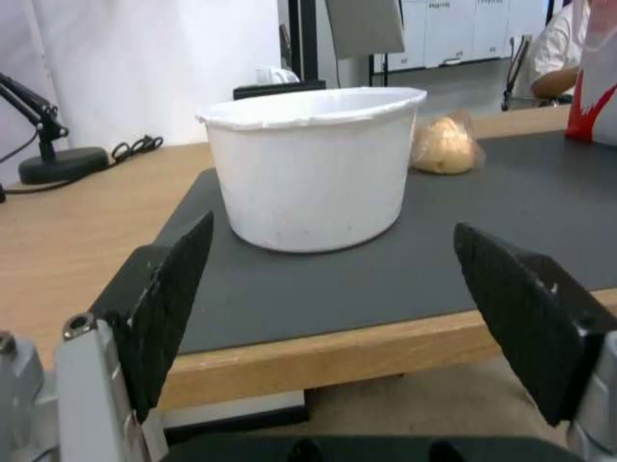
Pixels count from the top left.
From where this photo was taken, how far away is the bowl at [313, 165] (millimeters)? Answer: Along the camera's viewing axis, the bowl at [313, 165] is 241 mm out.
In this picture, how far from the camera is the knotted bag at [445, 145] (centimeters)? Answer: The camera sees the knotted bag at [445, 145] at a depth of 41.6 cm.
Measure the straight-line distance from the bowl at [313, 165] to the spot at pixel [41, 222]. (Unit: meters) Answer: The actual distance between the bowl at [313, 165] and the spot at pixel [41, 222] is close to 0.389 m.
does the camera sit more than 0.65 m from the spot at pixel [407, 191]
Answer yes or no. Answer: No.
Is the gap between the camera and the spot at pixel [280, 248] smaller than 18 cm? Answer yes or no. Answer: No.
